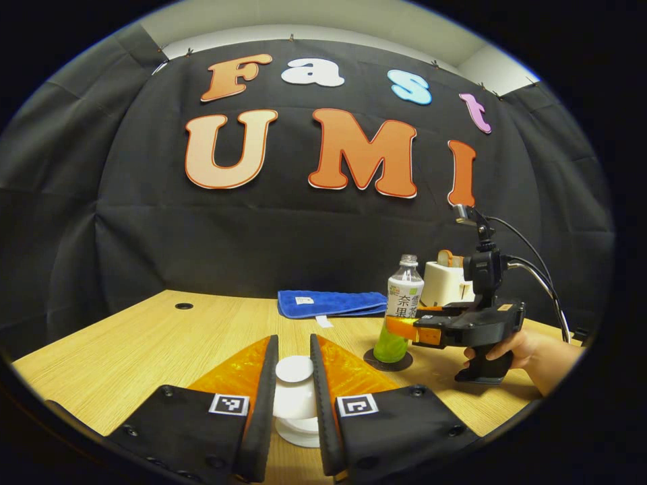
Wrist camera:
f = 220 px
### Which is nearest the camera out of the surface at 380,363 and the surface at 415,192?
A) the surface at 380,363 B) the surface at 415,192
A)

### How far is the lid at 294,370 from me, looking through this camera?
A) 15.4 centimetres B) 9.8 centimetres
B)

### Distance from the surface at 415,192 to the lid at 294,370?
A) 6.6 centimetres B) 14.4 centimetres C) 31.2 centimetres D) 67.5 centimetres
D)

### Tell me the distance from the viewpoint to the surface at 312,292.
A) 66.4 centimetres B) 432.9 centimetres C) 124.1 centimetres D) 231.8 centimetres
A)

